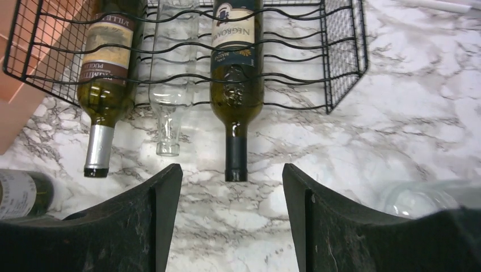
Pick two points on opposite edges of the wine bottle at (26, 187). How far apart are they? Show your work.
Real size ≈ 6.0 cm
Edges: (26, 171), (26, 215)
Size in the image = 215 - 171 = 44 px
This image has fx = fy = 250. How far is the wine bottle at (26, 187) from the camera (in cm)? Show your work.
Distance from the camera = focal length * real size / size in the image = 250 * 6.0 / 44 = 34.1 cm
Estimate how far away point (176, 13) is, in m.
0.421
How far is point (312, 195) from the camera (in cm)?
9.3
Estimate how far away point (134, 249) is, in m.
0.084
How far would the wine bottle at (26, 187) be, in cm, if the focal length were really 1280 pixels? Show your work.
Distance from the camera = focal length * real size / size in the image = 1280 * 6.0 / 44 = 174.5 cm
